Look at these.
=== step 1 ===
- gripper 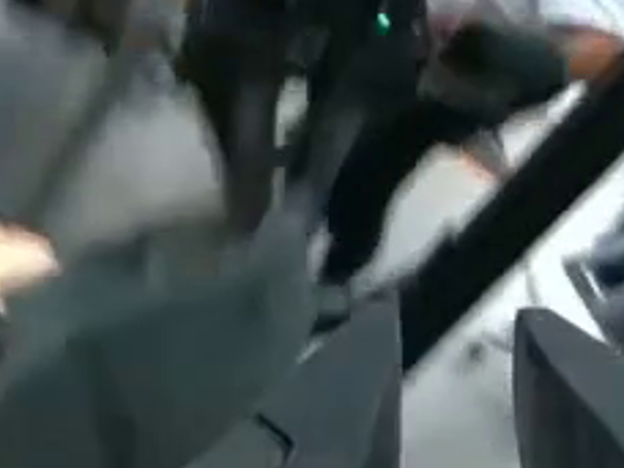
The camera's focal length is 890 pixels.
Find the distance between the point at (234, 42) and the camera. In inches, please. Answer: 11.1 inches
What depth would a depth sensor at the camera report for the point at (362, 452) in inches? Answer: 2.7 inches
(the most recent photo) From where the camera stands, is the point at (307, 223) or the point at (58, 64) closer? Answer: the point at (307, 223)
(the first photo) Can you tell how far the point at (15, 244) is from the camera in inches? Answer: 29.1 inches
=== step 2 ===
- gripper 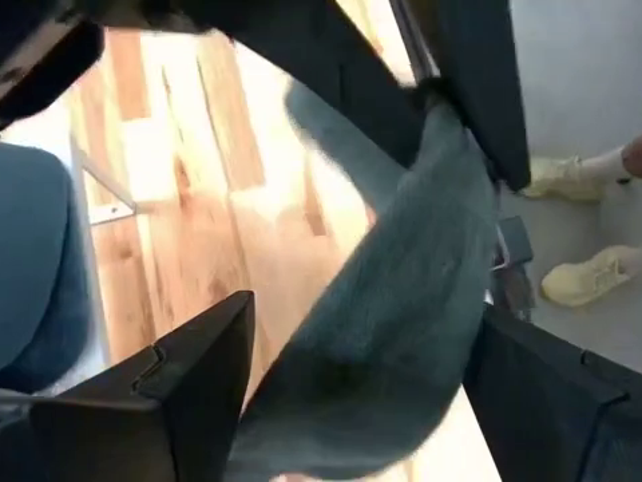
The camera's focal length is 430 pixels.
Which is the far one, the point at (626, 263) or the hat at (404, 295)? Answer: the point at (626, 263)
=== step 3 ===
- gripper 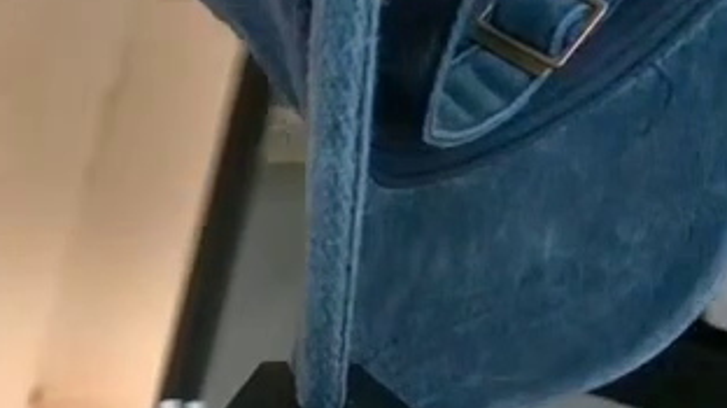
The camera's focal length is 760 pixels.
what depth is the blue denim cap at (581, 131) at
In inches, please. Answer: 7.1 inches
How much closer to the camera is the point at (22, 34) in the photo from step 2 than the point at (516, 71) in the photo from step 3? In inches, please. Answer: 3.5 inches
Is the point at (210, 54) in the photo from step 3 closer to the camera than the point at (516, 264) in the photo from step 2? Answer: yes
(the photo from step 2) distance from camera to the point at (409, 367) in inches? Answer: 3.2 inches
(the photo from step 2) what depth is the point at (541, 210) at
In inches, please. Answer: 54.5 inches
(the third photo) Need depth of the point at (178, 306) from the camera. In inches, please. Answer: 11.0 inches
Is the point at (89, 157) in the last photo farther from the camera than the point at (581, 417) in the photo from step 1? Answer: yes
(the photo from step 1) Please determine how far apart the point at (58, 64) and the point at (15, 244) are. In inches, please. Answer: 80.0 inches
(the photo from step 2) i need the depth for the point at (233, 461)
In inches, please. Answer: 3.5 inches
